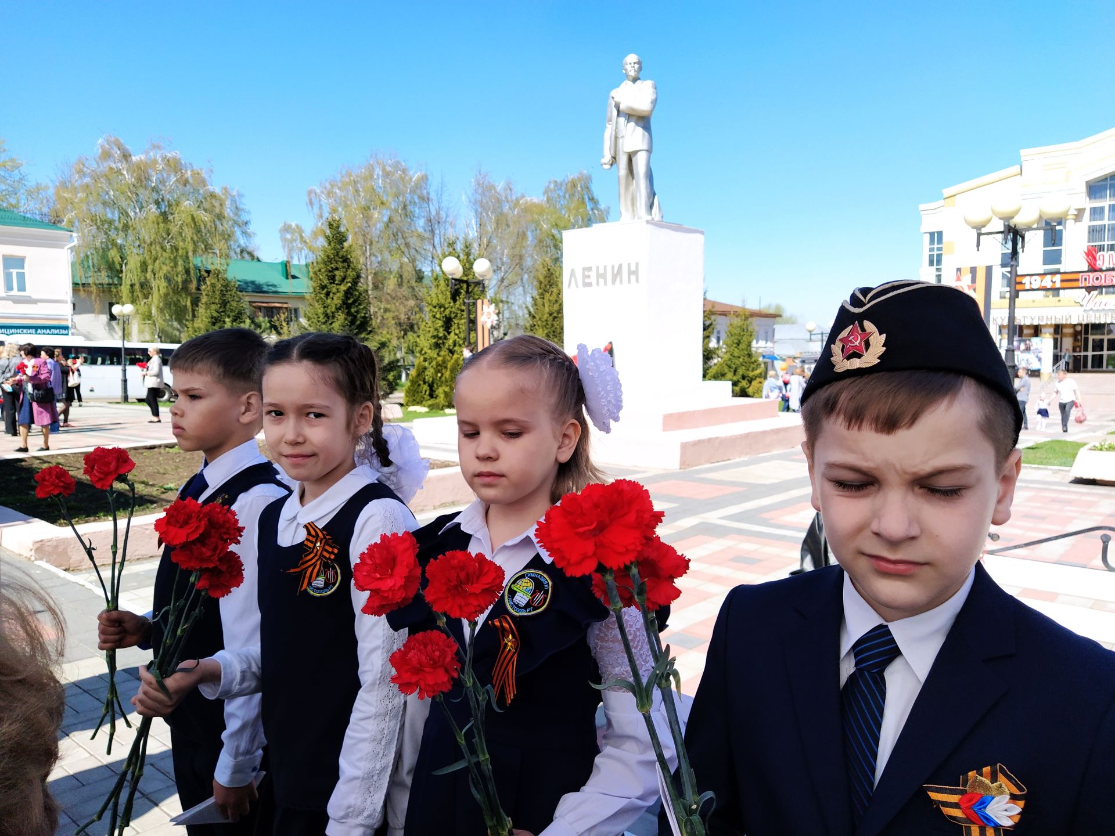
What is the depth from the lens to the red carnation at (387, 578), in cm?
108.3
